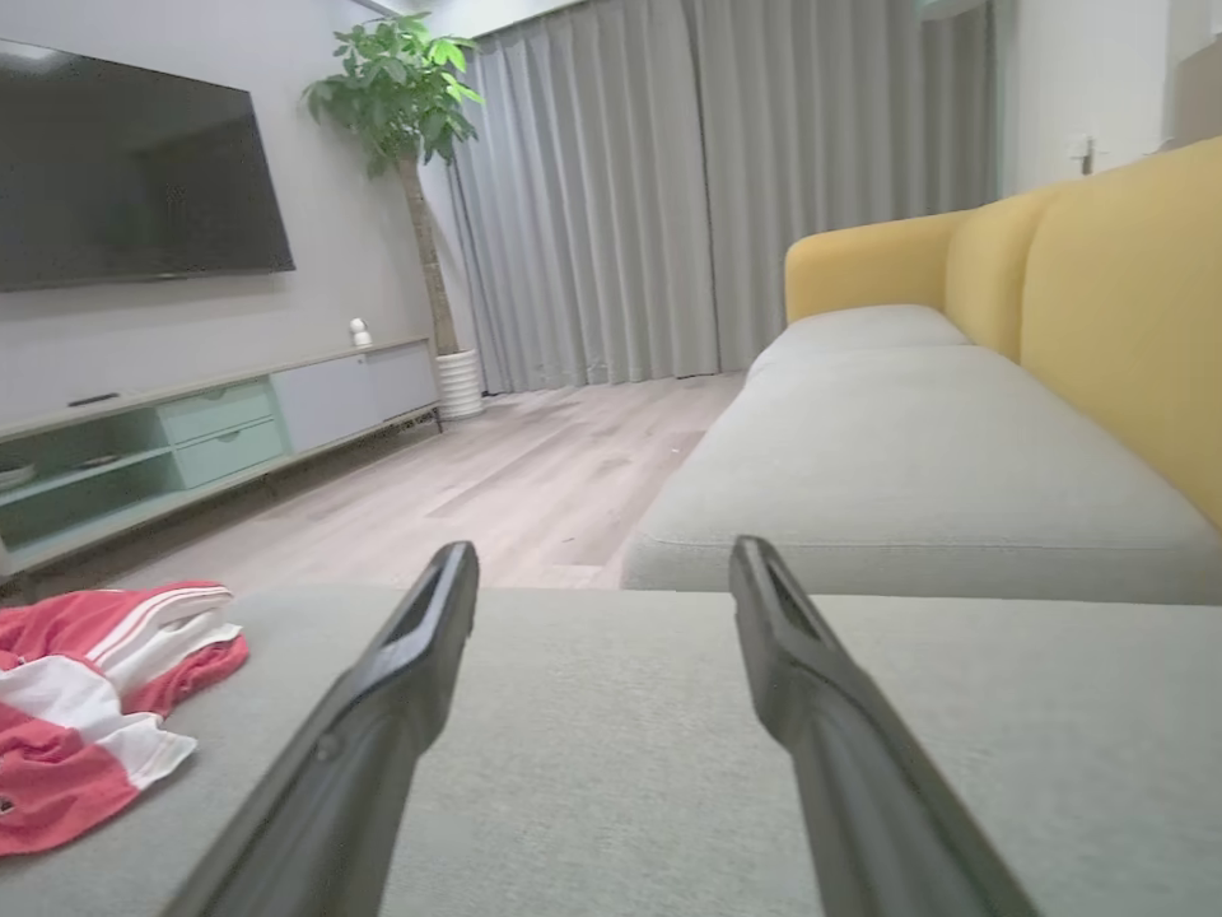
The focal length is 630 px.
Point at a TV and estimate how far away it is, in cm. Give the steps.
Position in the image: (93, 157)
Endpoints: (78, 55), (94, 282)
Size in pixels = sqrt((94 - 78)^2 + (282 - 55)^2) = 228 px
Physical size: about 73.7 cm
Depth = focal length * physical size / size in pixels = 630 * 73.7 / 228 = 203.6 cm
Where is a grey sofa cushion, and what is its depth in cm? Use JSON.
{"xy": [926, 479], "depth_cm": 65.5}
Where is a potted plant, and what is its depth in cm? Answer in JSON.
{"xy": [393, 97], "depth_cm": 300.1}
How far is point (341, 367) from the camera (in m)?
2.64
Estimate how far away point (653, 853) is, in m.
0.25
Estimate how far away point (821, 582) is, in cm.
61.3
